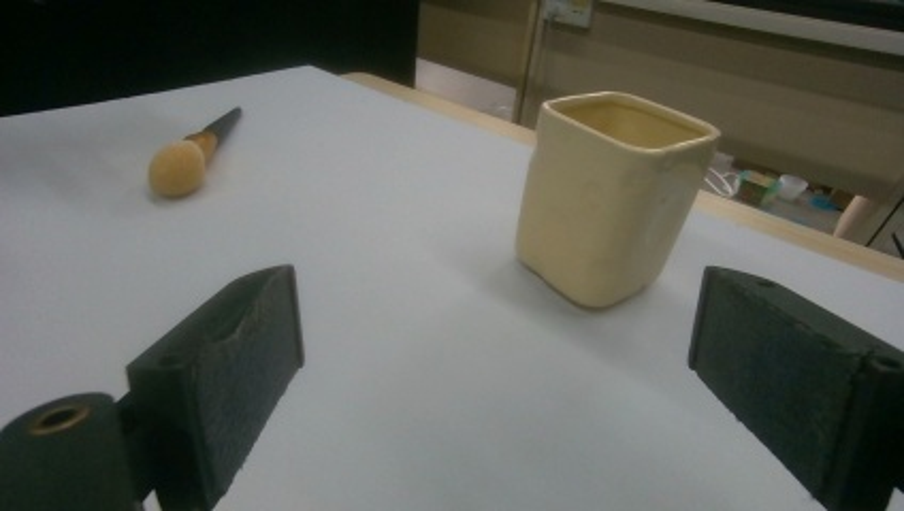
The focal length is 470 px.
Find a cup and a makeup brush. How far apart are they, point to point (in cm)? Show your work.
Cup: pixel (623, 154), depth ~ 22.8 cm
Makeup brush: pixel (180, 160), depth ~ 34.8 cm
Gap in the image plane ~ 29.0 cm
Depth gap = 34.8 - 22.8 = 12.0 cm
Distance = sqrt(gap in the image plane**2 + depth gap**2) = sqrt(29.0**2 + 12.0**2) = 31.4 cm
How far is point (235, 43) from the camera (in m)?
1.009
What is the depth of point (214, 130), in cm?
43.3
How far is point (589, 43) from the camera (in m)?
1.544
